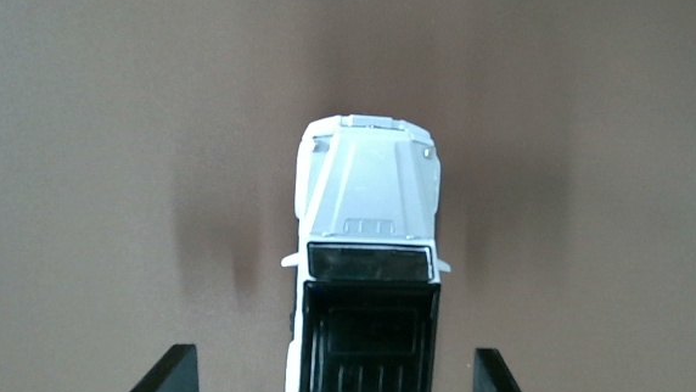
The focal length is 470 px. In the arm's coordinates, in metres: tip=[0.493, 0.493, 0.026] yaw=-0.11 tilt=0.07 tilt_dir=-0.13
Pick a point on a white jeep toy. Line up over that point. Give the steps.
White jeep toy: pixel (365, 318)
Spot straight below the gripper: (339, 357)
Error right in the image ≈ 0.008 m
Error up in the image ≈ 0.021 m
Image right, in the arm's axes = (cos(yaw), sin(yaw)) = (cos(-0.11), sin(-0.11)) = (0.994, -0.110)
Image up, in the arm's axes = (-sin(yaw), cos(yaw)) = (0.110, 0.994)
Move = error right * image right + error up * image up = 0.008 * (0.994, -0.110) + 0.021 * (0.110, 0.994) = (0.010, 0.020) m
Target = tip + move = (0.493, 0.493) + (0.010, 0.020) = (0.503, 0.513) m
Distance to move = sqrt(0.010^2 + 0.020^2) = 0.022 m
Lined up already (within 0.02 m)? 0.022 >= 0.02, so no
